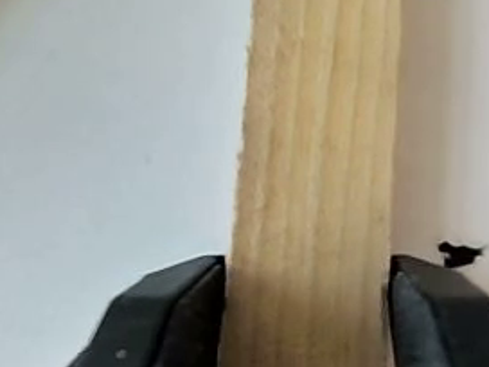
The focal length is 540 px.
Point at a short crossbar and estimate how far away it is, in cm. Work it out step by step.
Pixel: (319, 49)
Opposite edges: (240, 161), (393, 166)
Apparent span = √((393 − 240)² + (166 − 161)²) = 153 px
True span ≈ 2.7 cm
Distance from the camera = focal length × true span ÷ apparent span = 540 × 2.7 ÷ 153 = 9.5 cm
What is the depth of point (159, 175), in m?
0.114
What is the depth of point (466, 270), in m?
0.109
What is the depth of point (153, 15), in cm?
12.1
